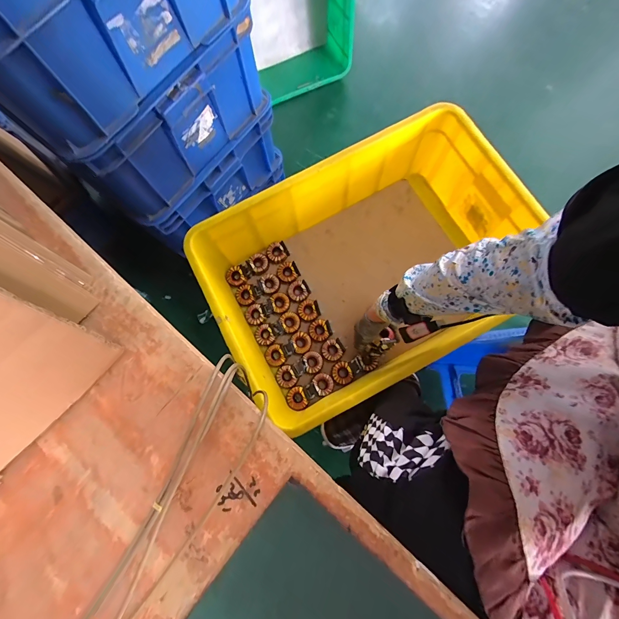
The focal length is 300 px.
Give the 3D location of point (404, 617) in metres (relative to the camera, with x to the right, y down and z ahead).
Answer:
(0.063, 0.205, 0.199)

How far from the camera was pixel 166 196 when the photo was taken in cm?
61.7

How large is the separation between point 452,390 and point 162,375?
69.9 cm

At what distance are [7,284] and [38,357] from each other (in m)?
0.058

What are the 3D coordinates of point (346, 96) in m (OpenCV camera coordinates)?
(0.140, -0.799, 1.125)

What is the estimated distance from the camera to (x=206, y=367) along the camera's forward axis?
9.69 inches

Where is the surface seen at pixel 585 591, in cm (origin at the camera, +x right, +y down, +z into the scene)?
(25.2, 25.7, 27.4)

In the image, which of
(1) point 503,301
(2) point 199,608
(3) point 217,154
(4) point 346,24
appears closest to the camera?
(2) point 199,608

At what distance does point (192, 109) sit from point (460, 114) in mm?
499

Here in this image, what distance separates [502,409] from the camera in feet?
1.000

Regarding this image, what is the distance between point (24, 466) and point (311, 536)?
22.5 cm

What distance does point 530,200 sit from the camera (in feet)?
1.743

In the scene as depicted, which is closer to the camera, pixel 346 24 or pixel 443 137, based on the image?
pixel 443 137

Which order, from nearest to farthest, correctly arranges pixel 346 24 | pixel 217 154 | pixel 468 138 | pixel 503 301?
pixel 503 301, pixel 468 138, pixel 217 154, pixel 346 24

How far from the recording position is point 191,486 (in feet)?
0.732

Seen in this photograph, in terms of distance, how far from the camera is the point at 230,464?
22.6 cm

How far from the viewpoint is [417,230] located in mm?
750

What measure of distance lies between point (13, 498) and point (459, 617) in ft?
1.081

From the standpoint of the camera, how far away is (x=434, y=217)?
2.454 ft

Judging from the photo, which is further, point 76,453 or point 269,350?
point 269,350

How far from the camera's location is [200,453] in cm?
22.7

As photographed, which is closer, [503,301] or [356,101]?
[503,301]

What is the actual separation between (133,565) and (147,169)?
1.938 feet
